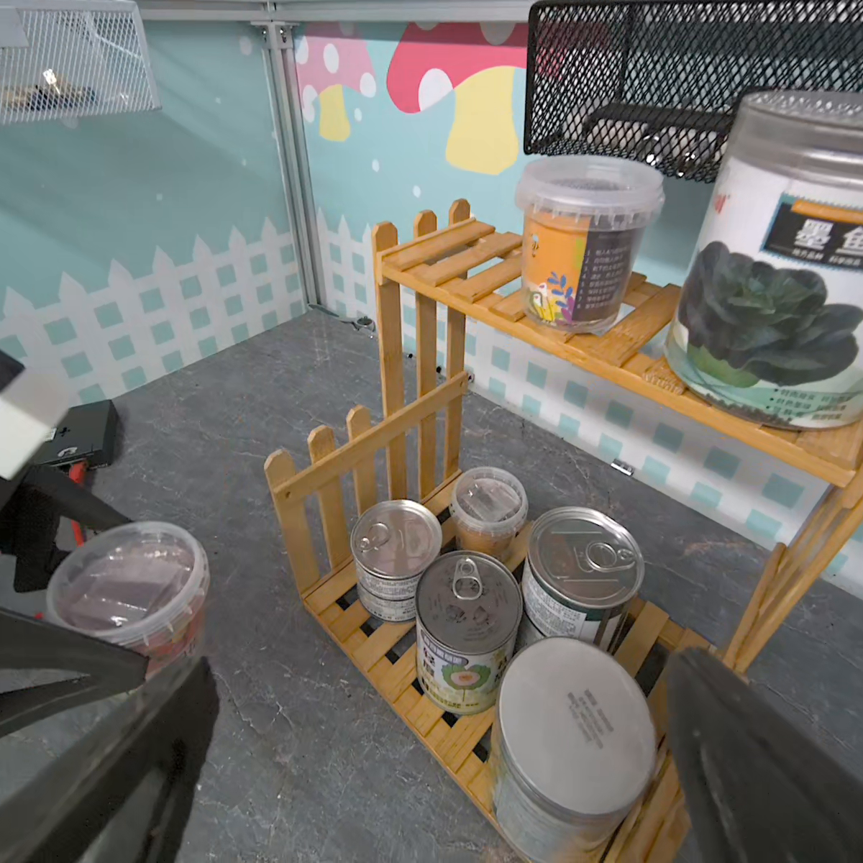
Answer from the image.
From the hand camera, give the white-lidded jar's vertical offset from the gripper centerline.
A. up 172 millimetres
B. down 172 millimetres
Answer:
B. down 172 millimetres
how far is the tin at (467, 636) away from the gripper tips
A. 356 millimetres
B. 169 millimetres
C. 245 millimetres
D. 517 millimetres
Answer:
C. 245 millimetres
Compute the depth of the white-lidded jar in camera coordinates.
A. 419 millimetres
B. 1085 millimetres
C. 261 millimetres
D. 675 millimetres
Answer:
C. 261 millimetres
How far apart sideways are the gripper tips and the white-lidded jar, and in what direction?
A. left 73 millimetres
B. right 73 millimetres
Answer:
B. right 73 millimetres
